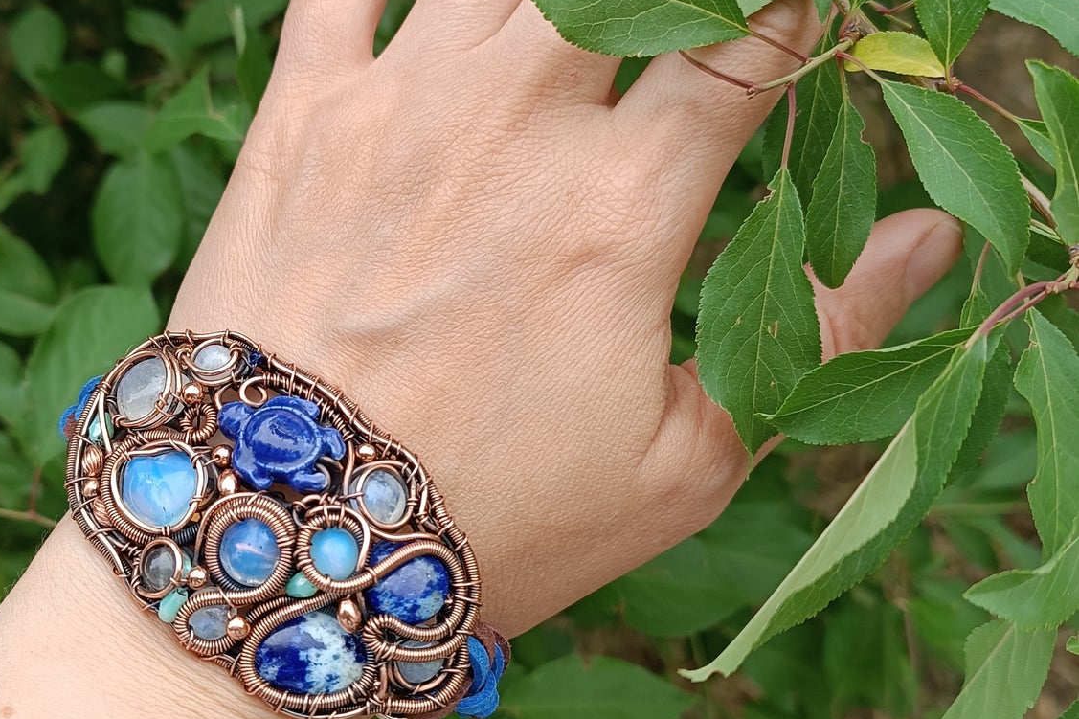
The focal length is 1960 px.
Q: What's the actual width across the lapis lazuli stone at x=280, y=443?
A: Best guess: 1.3 centimeters.
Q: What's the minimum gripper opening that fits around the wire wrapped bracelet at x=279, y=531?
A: It measures about 3.9 centimeters.
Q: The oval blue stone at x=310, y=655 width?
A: I'd say 1.1 centimeters.
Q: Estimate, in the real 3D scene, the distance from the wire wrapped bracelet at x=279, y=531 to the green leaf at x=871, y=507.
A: Looks like 8.0 centimeters.
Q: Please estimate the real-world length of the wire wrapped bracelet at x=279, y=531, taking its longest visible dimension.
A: It measures roughly 7.0 centimeters.
